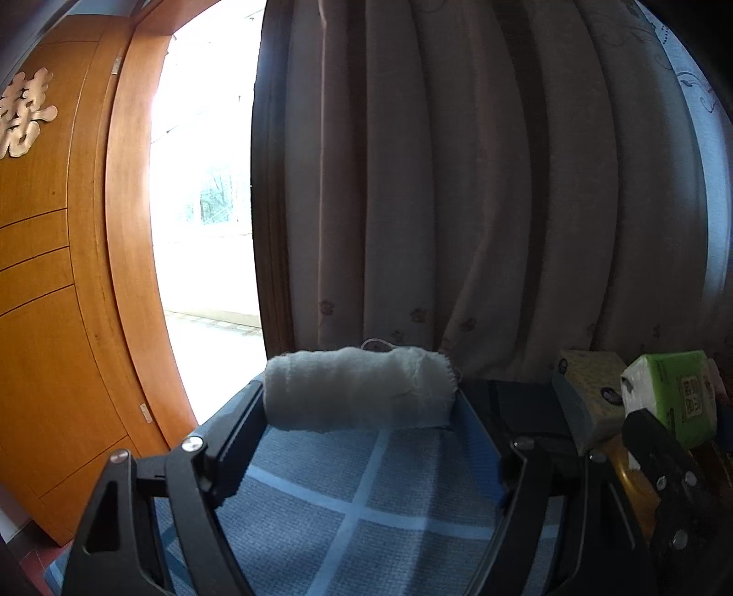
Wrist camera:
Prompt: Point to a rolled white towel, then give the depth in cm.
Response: column 358, row 390, 10.2 centimeters

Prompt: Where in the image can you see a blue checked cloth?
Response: column 358, row 495

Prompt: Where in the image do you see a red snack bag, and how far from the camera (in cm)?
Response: The camera can't see the red snack bag from here.

